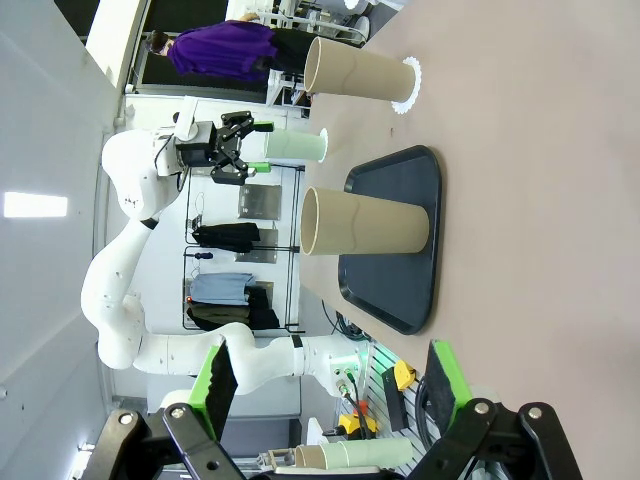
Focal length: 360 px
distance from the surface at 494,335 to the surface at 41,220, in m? About 3.10 m, straight-line.
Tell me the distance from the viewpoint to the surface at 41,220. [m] Roughly 2.25 m from the viewpoint.
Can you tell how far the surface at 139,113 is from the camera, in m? Roughly 3.81 m.
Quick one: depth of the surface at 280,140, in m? Somewhere near 0.91 m.
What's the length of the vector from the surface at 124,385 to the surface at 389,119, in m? I'd say 4.57 m.
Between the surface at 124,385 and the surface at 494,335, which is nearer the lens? The surface at 494,335 is closer to the camera.
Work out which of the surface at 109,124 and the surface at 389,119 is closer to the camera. Closer: the surface at 389,119
